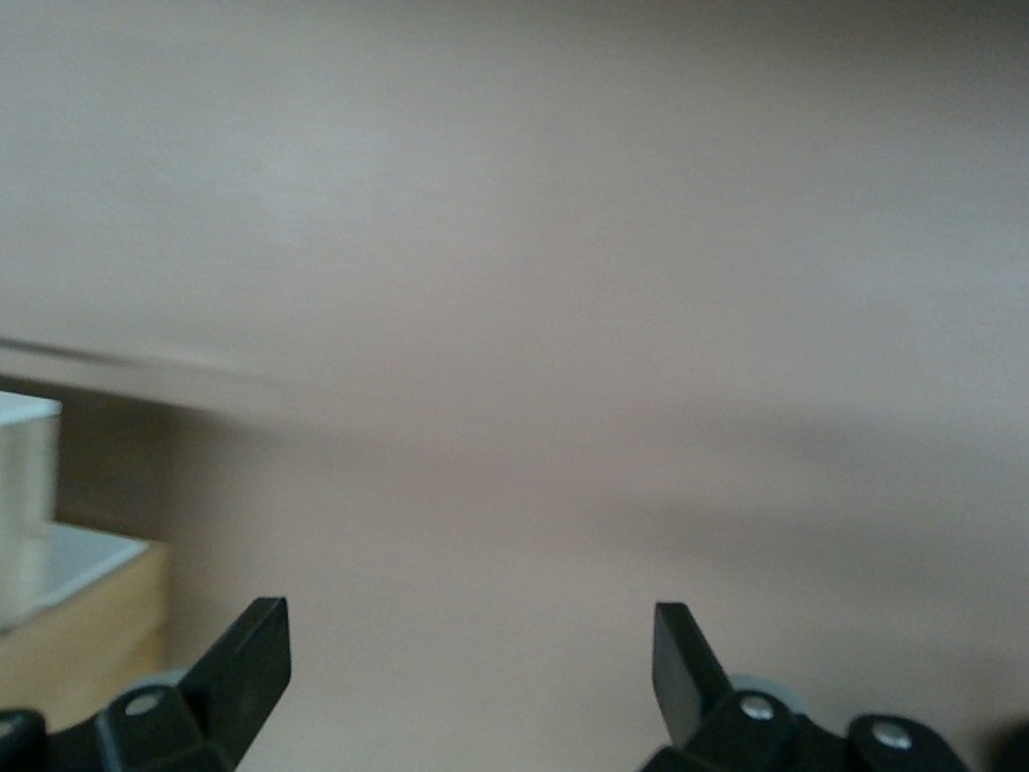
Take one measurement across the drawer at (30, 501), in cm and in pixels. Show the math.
Real size ≈ 15.2 cm
Edge pixels: (30, 396), (30, 616)
Size in the image = 616 - 396 = 220 px
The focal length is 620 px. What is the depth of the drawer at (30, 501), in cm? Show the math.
Depth = focal length * real size / size in the image = 620 * 15.2 / 220 = 42.8 cm
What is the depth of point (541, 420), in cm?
48.4
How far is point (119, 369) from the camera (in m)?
0.505
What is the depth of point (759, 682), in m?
0.505
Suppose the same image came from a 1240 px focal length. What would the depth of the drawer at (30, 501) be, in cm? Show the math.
Depth = focal length * real size / size in the image = 1240 * 15.2 / 220 = 85.7 cm
